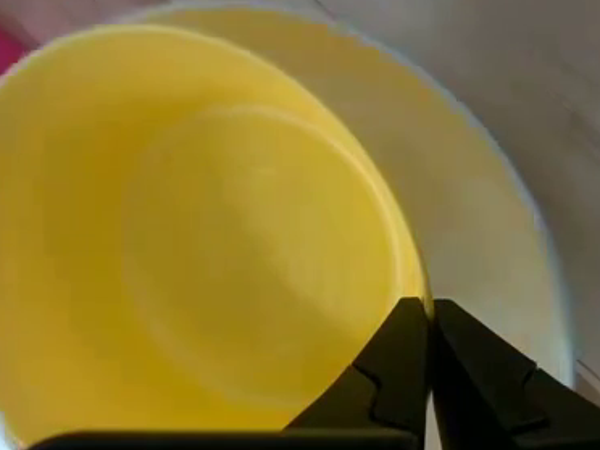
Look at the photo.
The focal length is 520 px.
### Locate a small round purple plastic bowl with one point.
no small round purple plastic bowl visible

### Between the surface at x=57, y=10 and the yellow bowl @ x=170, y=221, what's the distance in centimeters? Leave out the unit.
12.1

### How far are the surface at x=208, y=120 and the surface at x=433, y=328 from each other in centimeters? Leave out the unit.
9.1

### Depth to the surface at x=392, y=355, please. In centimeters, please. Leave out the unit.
7.6

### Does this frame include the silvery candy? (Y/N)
N

